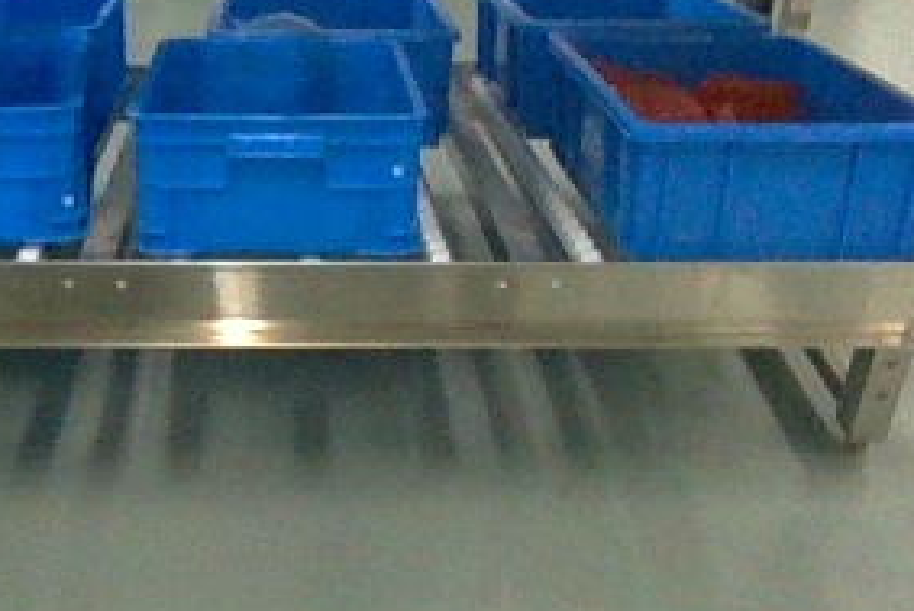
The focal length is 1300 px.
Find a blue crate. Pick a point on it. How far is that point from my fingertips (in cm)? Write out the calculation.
Where the fingertips would meet: pixel (384, 578), depth: about 10.1 cm
Blue crate: pixel (276, 140), depth: about 140.6 cm
Ahead = object depth - fingertip depth = 140.6 - 10.1 = 130.5 cm
Right of the fingertips: about -0.2 cm
Down from the fingertips: about -18.0 cm
Distance = sqrt(ahead^2 + right^2 + down^2) = sqrt(130.5^2 + (-0.2)^2 + (-18.0)^2) = 131.7 cm
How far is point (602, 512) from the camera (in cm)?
161.5
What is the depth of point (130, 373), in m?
1.872
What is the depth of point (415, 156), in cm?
141.2
